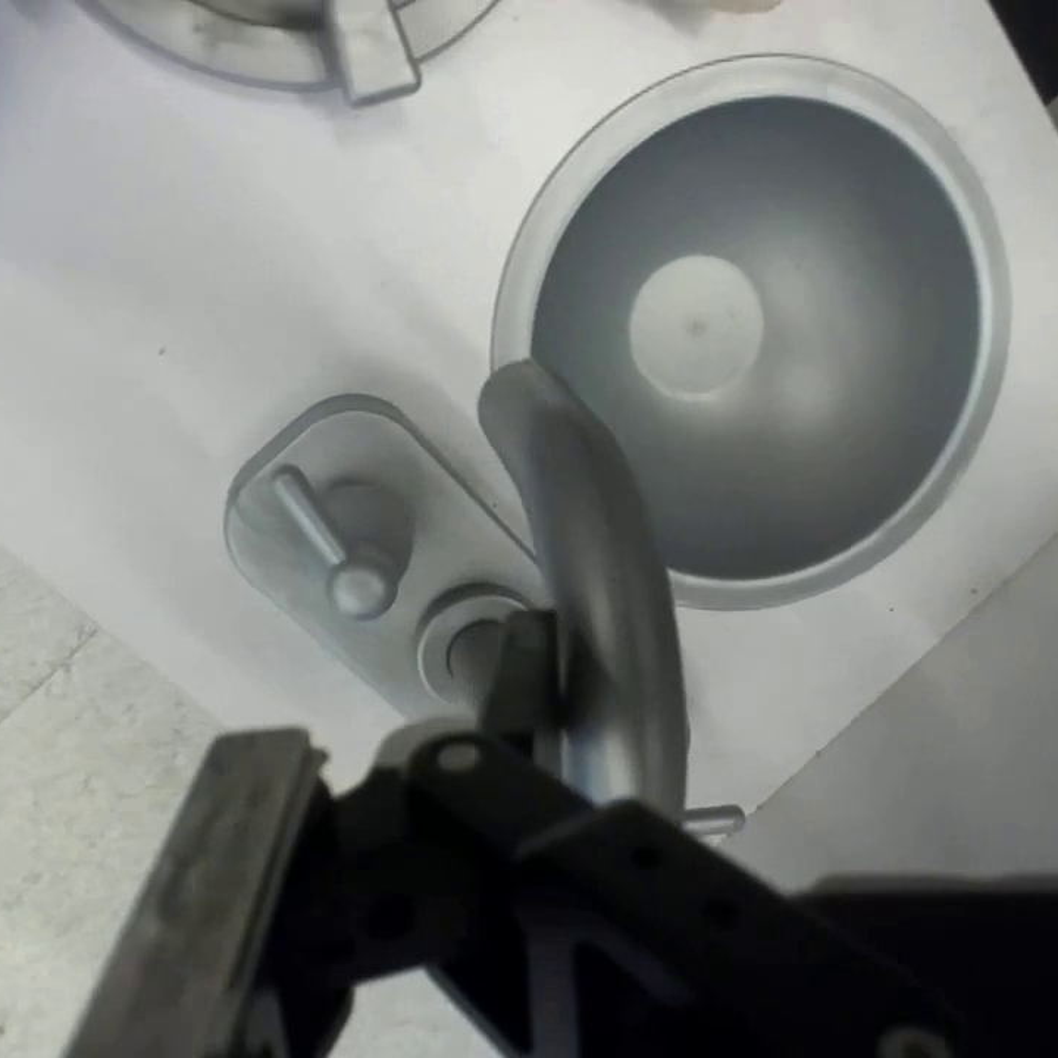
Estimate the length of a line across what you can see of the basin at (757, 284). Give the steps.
Actual span ≈ 15.5 cm
Edges: (617, 111), (927, 517)
Span in the image = √((927 - 617)² + (517 - 111)²) = 511 px
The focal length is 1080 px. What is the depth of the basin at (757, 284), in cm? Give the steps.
Distance from the camera = focal length · actual span / span in the image = 1080 · 15.5 / 511 = 32.8 cm
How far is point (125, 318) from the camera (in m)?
0.274
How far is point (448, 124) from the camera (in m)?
0.282
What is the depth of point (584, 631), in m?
0.144
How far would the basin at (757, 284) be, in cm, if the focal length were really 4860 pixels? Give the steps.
Distance from the camera = focal length · actual span / span in the image = 4860 · 15.5 / 511 = 147.4 cm
